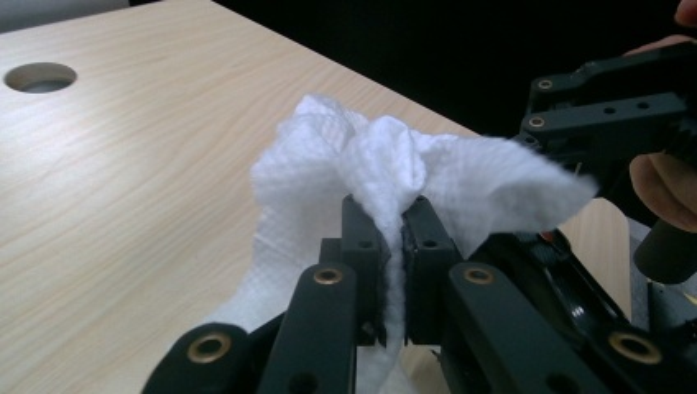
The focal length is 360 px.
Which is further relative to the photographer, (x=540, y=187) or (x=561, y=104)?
(x=561, y=104)

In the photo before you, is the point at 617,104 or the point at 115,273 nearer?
the point at 617,104

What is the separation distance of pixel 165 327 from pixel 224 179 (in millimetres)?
118

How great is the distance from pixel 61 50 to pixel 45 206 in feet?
0.66

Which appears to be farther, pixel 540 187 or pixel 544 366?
pixel 540 187

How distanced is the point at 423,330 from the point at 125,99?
1.110 feet

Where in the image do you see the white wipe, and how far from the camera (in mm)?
[387, 176], 95 mm

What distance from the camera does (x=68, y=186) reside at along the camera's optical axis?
9.52 inches

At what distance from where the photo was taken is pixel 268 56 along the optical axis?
41.4 cm

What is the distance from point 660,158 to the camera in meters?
0.14

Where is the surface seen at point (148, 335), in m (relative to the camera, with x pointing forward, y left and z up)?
(0.192, 0.108, -0.075)

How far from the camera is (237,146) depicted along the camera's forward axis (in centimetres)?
30.4

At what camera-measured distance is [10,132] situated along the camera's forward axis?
0.859ft

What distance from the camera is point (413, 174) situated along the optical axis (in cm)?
9.7

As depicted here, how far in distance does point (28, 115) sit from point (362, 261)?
13.00 inches

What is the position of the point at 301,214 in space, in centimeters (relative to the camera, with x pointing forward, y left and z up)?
(12.8, 1.7, -0.6)

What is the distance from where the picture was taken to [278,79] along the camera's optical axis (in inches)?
15.24

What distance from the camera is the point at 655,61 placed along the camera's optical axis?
126mm
